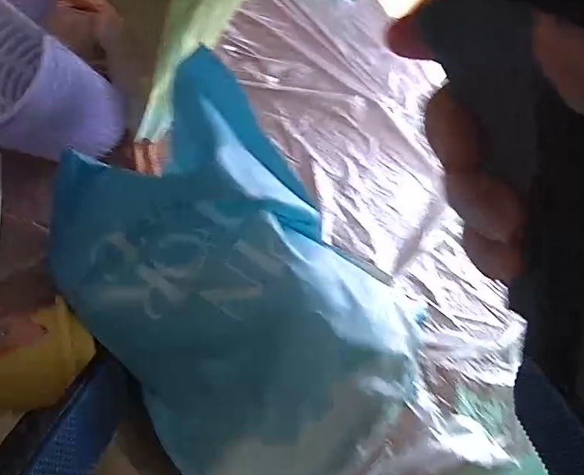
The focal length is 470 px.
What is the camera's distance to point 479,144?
0.337ft

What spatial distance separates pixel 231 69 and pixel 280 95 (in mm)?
36

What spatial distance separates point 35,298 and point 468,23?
0.169 metres

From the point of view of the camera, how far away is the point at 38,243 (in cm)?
17.3

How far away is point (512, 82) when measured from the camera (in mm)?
85

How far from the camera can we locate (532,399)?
3.78 inches

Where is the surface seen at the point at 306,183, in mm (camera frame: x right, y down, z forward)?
(8, -31, 271)

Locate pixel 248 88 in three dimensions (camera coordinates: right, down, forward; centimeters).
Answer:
(-2.8, -9.3, 28.5)

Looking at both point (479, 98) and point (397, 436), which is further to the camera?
point (397, 436)

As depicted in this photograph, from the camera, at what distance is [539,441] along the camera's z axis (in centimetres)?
9.1

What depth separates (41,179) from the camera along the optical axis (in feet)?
0.603

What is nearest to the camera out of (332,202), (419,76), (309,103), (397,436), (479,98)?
(479,98)

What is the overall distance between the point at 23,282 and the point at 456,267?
0.259m

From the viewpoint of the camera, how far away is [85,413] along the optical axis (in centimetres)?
9.8

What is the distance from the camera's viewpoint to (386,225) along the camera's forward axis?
0.290 m

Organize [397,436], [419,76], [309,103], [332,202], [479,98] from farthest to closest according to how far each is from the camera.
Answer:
[419,76] > [309,103] > [332,202] > [397,436] > [479,98]

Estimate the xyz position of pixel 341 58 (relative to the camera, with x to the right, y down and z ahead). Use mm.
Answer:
(38, -144, 361)

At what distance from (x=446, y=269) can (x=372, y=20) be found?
0.892 feet

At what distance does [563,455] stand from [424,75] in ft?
1.336

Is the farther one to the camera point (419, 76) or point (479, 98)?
point (419, 76)

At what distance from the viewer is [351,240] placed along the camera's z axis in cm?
26.7

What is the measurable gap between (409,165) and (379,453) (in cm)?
20.6
